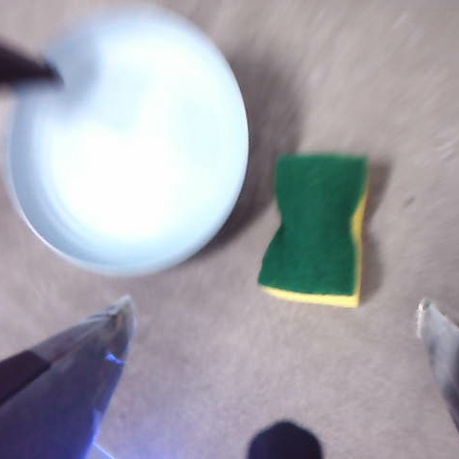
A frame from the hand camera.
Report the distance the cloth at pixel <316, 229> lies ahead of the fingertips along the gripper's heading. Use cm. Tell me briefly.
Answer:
15 centimetres from the fingertips.
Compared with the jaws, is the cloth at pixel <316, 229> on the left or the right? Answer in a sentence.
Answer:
That's right.
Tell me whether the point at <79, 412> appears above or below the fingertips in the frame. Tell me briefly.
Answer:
The point at <79, 412> appears below the fingertips in the frame.
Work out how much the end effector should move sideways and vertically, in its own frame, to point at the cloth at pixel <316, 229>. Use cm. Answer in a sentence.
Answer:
It's 3 centimetres to the right and 3 centimetres down.
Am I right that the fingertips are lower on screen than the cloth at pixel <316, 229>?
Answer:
Yes.
